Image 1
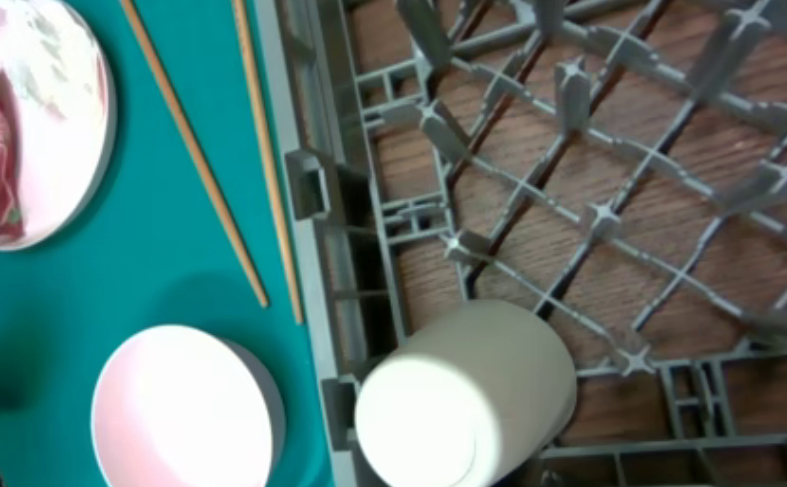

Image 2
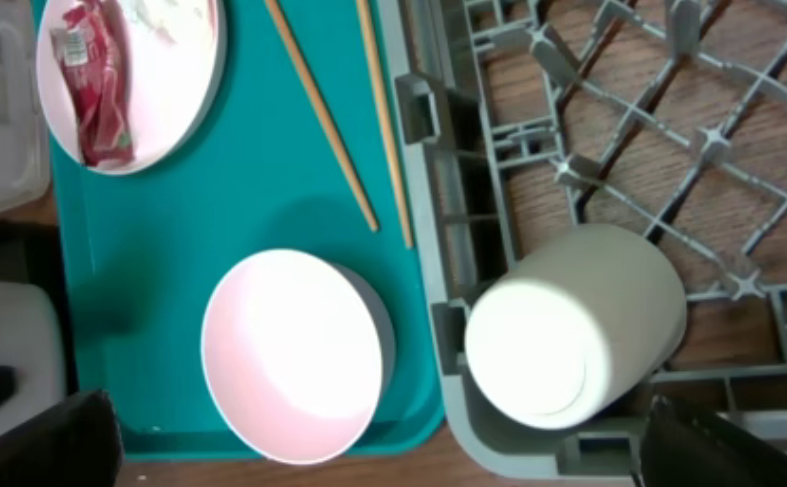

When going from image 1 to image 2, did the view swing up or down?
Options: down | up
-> down
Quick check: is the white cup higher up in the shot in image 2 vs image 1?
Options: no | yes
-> yes
